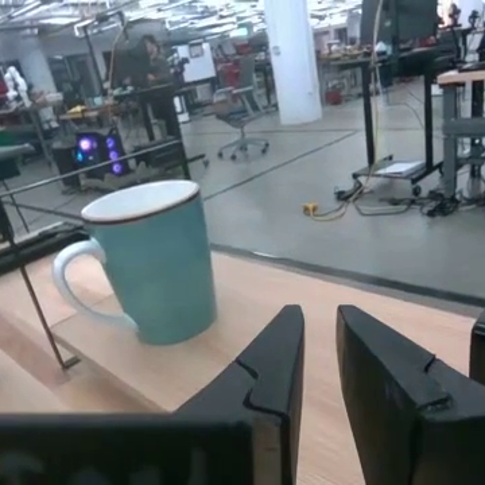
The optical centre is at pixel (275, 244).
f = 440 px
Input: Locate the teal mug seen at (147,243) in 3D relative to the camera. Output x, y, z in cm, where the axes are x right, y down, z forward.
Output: (-9.9, 0.0, 33.6)
